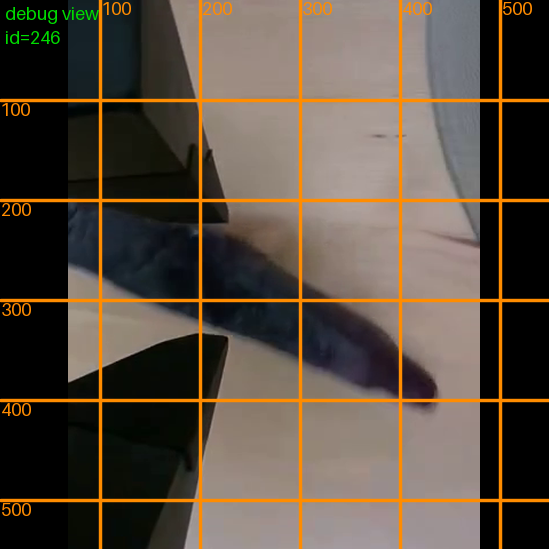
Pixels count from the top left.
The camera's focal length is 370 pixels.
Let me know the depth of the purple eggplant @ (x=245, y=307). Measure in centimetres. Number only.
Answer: 15.5
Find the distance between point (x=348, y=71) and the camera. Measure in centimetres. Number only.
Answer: 15.5
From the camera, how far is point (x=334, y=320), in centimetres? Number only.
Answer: 15.5
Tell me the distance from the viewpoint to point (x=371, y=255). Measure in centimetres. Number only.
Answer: 15.9
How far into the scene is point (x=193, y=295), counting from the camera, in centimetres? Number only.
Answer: 15.8
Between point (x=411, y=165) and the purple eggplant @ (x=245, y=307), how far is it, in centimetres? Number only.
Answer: 9.2
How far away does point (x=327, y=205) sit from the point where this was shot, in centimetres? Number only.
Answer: 15.9
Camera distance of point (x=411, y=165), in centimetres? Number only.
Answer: 15.5
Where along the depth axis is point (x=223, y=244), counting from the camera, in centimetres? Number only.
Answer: 15.3
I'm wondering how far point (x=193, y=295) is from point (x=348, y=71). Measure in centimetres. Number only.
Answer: 11.8
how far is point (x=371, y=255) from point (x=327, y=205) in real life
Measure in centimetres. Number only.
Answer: 2.9
